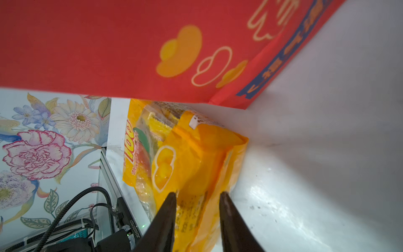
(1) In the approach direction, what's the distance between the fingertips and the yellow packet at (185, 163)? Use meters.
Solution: 0.020 meters
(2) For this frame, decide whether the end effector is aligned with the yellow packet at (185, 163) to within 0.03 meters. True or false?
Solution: true
